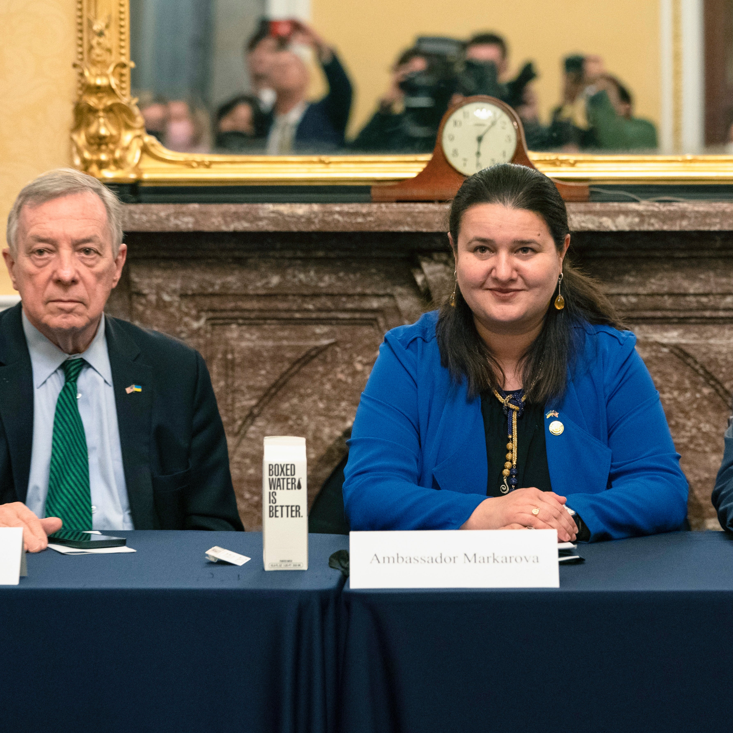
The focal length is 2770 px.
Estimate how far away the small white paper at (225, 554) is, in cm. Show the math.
Opposite edges: (206, 550), (246, 562)
Real size across the view ~ 6.4 cm
Apparent size = sqrt((246 - 206)**2 + (562 - 550)**2) = 42 px
Distance = focal length * real size / apparent size = 2770 * 6.4 / 42 = 422.1 cm
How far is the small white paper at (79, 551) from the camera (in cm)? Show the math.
Opposite edges: (48, 548), (135, 550)
Real size across the view ~ 13.9 cm
Apparent size = sqrt((135 - 48)**2 + (550 - 548)**2) = 87 px
Distance = focal length * real size / apparent size = 2770 * 13.9 / 87 = 442.6 cm
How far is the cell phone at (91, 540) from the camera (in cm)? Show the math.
Opposite edges: (47, 538), (126, 542)
Real size across the view ~ 12.6 cm
Apparent size = sqrt((126 - 47)**2 + (542 - 538)**2) = 79 px
Distance = focal length * real size / apparent size = 2770 * 12.6 / 79 = 441.8 cm
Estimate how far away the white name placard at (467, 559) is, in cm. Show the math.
Opposite edges: (349, 559), (558, 559)
Real size across the view ~ 31.5 cm
Apparent size = 558 - 349 = 209 px
Distance = focal length * real size / apparent size = 2770 * 31.5 / 209 = 417.5 cm
